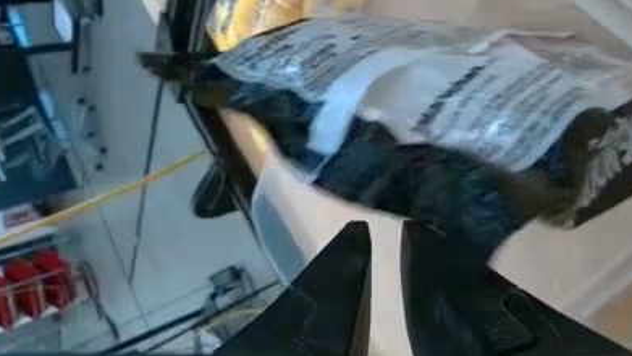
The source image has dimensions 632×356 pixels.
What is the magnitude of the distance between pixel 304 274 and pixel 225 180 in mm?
373

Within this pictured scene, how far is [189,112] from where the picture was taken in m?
0.472

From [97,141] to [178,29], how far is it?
427.2cm

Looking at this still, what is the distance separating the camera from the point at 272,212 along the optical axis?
1.407ft

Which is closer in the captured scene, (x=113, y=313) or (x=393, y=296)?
(x=393, y=296)

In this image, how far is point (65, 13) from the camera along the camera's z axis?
3621mm

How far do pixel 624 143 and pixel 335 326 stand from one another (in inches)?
3.49

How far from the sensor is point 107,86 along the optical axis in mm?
3788

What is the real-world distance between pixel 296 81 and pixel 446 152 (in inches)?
1.66

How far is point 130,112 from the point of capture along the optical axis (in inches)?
136.89

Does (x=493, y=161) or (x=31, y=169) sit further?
(x=31, y=169)

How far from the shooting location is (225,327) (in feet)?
9.189

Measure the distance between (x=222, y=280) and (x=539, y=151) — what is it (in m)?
2.743

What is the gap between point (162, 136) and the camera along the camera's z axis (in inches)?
122.29

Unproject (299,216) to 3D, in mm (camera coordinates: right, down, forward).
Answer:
(-12, 28, 401)

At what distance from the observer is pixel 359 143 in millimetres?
113

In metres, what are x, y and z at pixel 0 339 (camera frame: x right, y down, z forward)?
(-3.223, 1.644, 5.598)

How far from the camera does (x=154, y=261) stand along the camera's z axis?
397.0 cm

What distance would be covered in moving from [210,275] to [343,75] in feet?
9.404

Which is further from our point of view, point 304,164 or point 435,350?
point 304,164

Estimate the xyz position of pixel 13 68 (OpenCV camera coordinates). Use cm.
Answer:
(-225.3, -81.8, 398.4)

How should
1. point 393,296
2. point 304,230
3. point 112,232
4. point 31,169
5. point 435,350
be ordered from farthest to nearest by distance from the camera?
point 112,232, point 31,169, point 304,230, point 393,296, point 435,350

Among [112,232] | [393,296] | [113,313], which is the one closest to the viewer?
[393,296]
